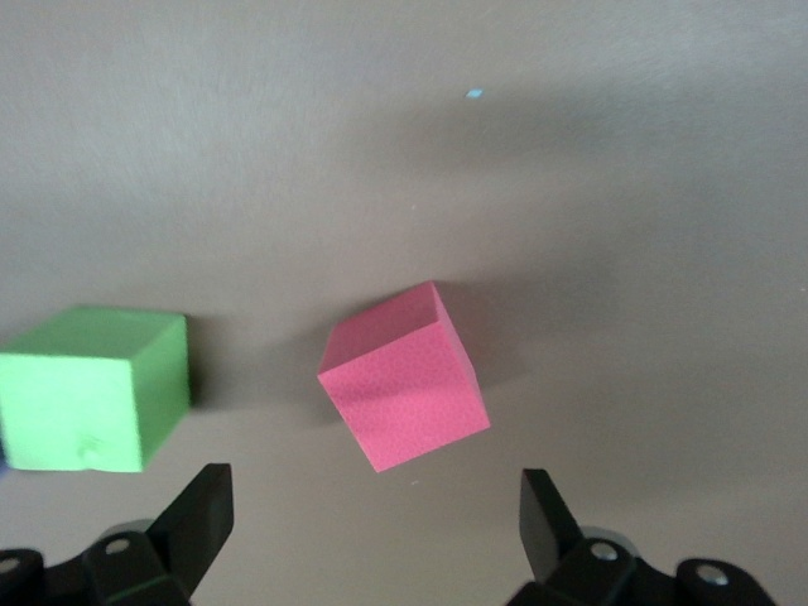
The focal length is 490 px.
Seen from the wrist camera, the green block @ (91, 390) is offset from the fingertips by 13 centimeters to the left.
The gripper-frame move from the fingertips to the red block @ (405, 379) is 1 centimeter to the right, 3 centimeters up and 6 centimeters forward.
For the fingertips to be even with the green block @ (91, 390), the arm must advance 5 centimeters.
